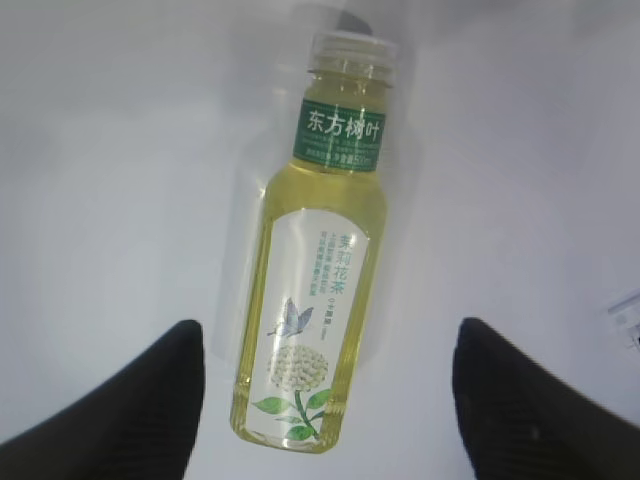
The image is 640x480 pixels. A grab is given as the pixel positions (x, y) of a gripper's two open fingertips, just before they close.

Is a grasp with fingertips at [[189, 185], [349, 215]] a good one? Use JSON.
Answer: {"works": false, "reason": "finger_hits_object"}

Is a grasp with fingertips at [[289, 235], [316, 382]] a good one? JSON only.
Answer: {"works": false, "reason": "too_narrow"}

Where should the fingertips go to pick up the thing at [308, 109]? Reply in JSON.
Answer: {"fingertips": [[237, 233], [393, 260]]}

